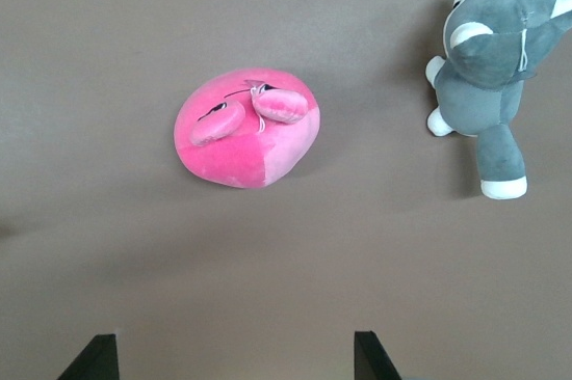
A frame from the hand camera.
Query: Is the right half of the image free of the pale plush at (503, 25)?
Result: No
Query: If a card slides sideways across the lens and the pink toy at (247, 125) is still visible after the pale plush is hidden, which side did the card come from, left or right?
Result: Right
